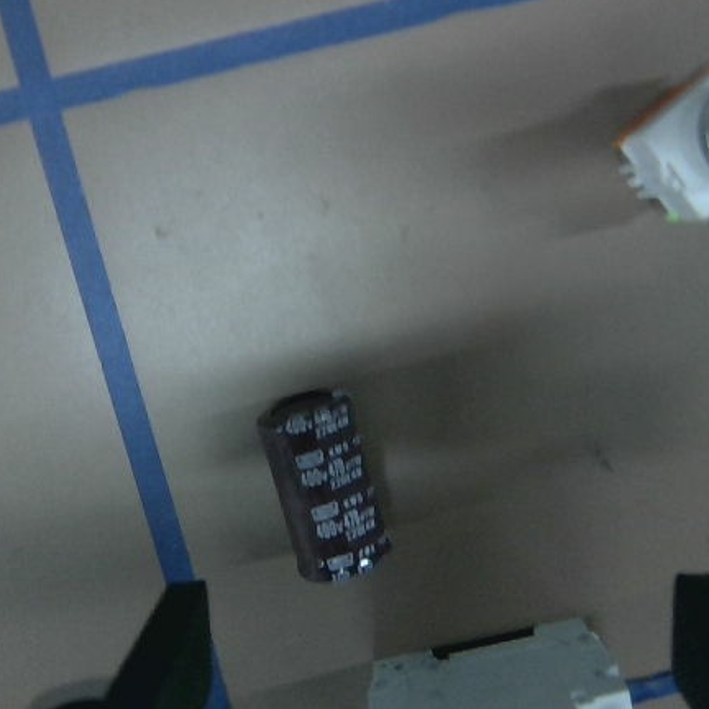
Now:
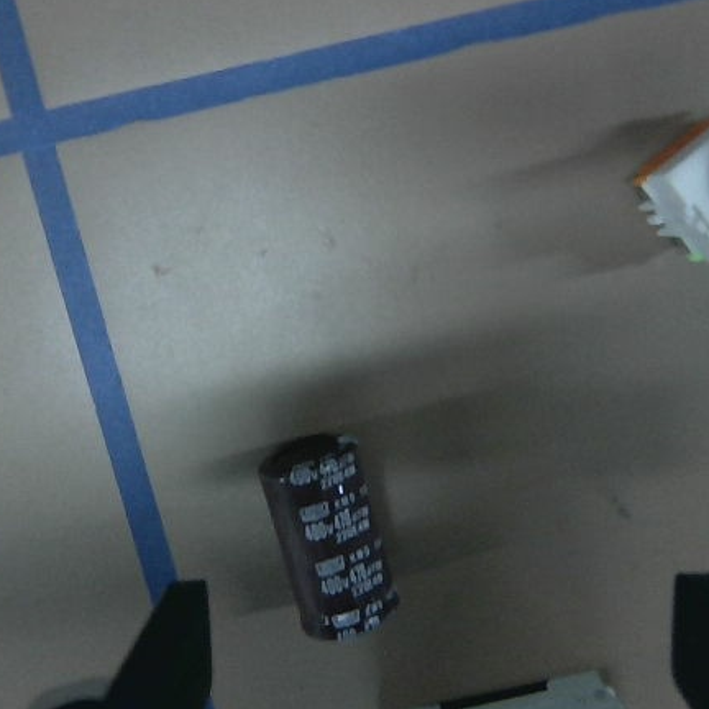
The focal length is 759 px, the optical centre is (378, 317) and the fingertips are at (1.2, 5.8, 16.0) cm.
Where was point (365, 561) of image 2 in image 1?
[358, 507]
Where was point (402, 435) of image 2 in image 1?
[396, 397]
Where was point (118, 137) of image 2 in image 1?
[122, 103]
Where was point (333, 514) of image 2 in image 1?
[328, 462]
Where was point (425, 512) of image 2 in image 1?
[417, 464]
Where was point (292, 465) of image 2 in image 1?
[289, 415]
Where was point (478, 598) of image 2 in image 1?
[468, 545]
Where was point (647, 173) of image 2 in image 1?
[625, 135]
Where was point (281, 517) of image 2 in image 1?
[278, 466]
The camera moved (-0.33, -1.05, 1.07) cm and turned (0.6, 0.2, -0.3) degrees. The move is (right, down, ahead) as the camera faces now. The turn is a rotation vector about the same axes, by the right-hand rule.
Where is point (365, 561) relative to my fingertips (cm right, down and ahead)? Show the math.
Match in image 1: (358, 507)
Lens distortion: small
Corrected for the turn = (358, 507) rotated by (-0.6, -0.2, 0.3) degrees = (354, 515)
Shift in y = 515 - 561 = -46 px
Pixels from centre = 515 - 317 = 198 px
Depth = (focal length × move down - pixels from centre × move ahead) / shift = (759 × (-1.05) - 198 × 1.07) / (-46) = (-796.95 - 211.86) / (-46) = -1008.81 / (-46) = 21.9 cm
Right of the camera = (x - centre x) × depth / focal length = (365 - 378) × 21.9 / 759 = -0.4 cm
Down from the camera = (y - centre y) × depth / focal length = (561 - 317) × 21.9 / 759 = 7.0 cm
From the fingertips = (right, down, depth) - fingertips = (-0.4, 7.0, 21.9) - (1.2, 5.8, 16.0) = (-1.6, 1.2, 5.9) cm
If I closed now, would that point be between the fingertips? no
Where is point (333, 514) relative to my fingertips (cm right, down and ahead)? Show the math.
Match in image 1: (328, 462)
Lens distortion: small
Corrected for the turn = (328, 462) rotated by (-0.6, -0.2, 0.3) degrees = (324, 470)
Shift in y = 470 - 514 = -44 px
Pixels from centre = 470 - 317 = 153 px
Depth = (focal length × move down - pixels from centre × move ahead) / shift = (759 × (-1.05) - 153 × 1.07) / (-44) = (-796.95 - 163.71) / (-44) = -960.66 / (-44) = 21.8 cm
Right of the camera = (x - centre x) × depth / focal length = (333 - 378) × 21.8 / 759 = -1.3 cm
Down from the camera = (y - centre y) × depth / focal length = (514 - 317) × 21.8 / 759 = 5.7 cm
From the fingertips = (right, down, depth) - fingertips = (-1.3, 5.7, 21.8) - (1.2, 5.8, 16.0) = (-2.5, -0.1, 5.8) cm
If I closed now, would that point be between the fingertips? no
